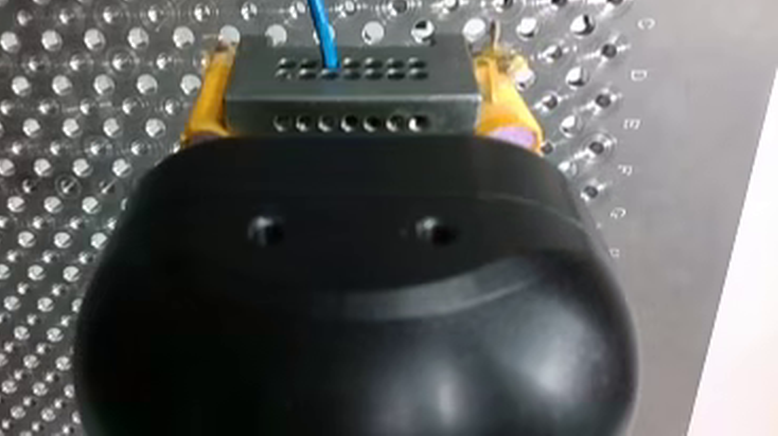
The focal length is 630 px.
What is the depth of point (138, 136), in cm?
29.4
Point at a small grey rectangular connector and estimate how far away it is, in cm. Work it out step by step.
Location: (401, 89)
Endpoints: (230, 85), (475, 85)
Apparent size = 475 - 230 = 245 px
True size: about 4.7 cm
Depth = focal length * true size / apparent size = 630 * 4.7 / 245 = 12.1 cm
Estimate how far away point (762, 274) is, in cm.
28.8
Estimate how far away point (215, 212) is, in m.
0.08
